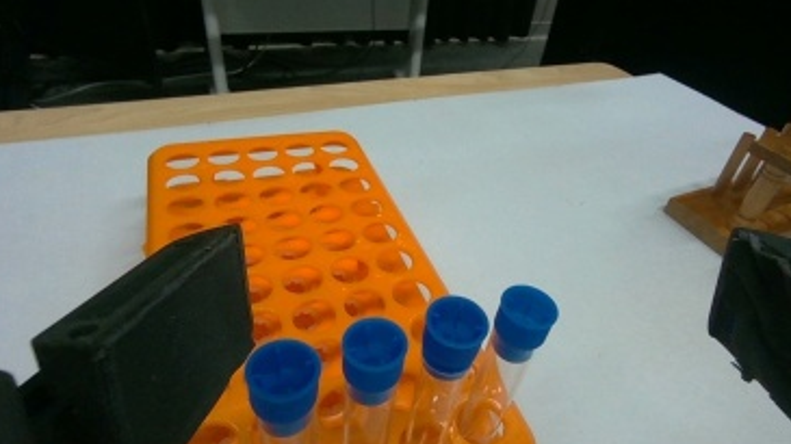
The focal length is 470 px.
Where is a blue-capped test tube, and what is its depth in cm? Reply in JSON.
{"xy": [525, 315], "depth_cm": 13.2}
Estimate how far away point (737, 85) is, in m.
1.07
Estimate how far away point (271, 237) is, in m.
0.24
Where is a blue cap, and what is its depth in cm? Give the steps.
Pixel: (373, 338)
Endpoints: (374, 317), (374, 403)
Size in pixels = 403 - 317 = 86 px
Physical size ~ 2.2 cm
Depth = focal length * physical size / size in pixels = 470 * 2.2 / 86 = 12.0 cm
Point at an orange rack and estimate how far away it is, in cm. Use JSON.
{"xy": [341, 269], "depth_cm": 23.0}
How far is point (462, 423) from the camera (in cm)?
16.7
